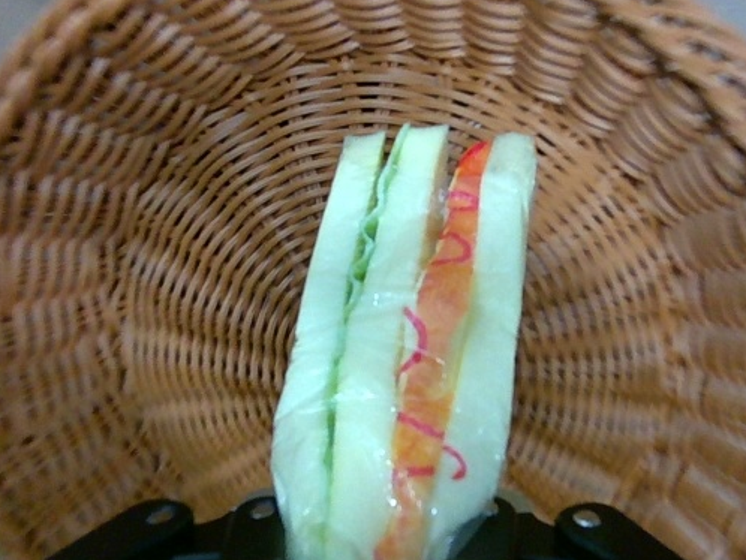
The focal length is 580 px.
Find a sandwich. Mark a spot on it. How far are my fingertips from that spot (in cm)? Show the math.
Where the fingertips would meet: pixel (399, 461), depth ~ 16.3 cm
Sandwich: pixel (409, 390), depth ~ 11.4 cm
Ahead = object depth - fingertip depth = 11.4 - 16.3 = -4.9 cm
Right of the fingertips ~ 0.6 cm
Down from the fingertips ~ -3.0 cm
Distance = sqrt(ahead**2 + right**2 + down**2) = sqrt((-4.9)**2 + 0.6**2 + (-3.0)**2) = 5.8 cm
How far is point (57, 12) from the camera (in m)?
0.162
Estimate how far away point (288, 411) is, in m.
0.117
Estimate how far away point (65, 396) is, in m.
0.218
